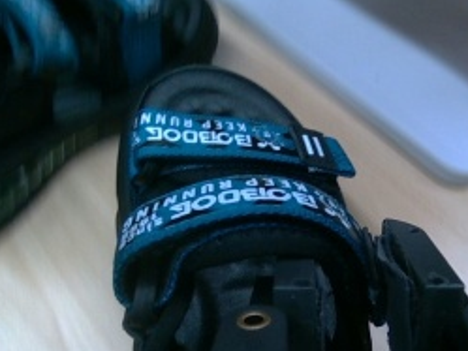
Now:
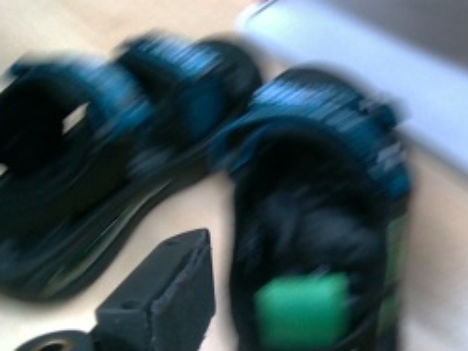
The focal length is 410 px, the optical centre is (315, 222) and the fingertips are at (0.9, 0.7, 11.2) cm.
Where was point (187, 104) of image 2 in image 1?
[126, 40]
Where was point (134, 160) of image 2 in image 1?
[55, 99]
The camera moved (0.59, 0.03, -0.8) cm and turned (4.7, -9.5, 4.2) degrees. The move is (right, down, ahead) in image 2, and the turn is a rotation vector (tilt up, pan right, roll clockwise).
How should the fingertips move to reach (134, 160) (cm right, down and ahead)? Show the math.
Match in image 1: (55, 99)
Lens distortion: small
Without the rotation = (55, 99) rotated by (-4.7, 9.5, -4.2) degrees = (140, 158)
Parallax in x = 140 − 134 = 6 px, too small to triangulate
Depth ≈ 20.4 cm
Right of the camera = (x − centre x) × depth / focal length = (134 − 315) × 20.4 / 410 = -9.0 cm
Down from the camera = (y − centre y) × depth / focal length = (160 − 222) × 20.4 / 410 = -3.1 cm
From the fingertips = (right, down, depth) − fingertips = (-9.0, -3.1, 20.4) − (0.9, 0.7, 11.2) = (-9.9, -3.8, 9.2) cm
Would closing now pinch that exact spot? no
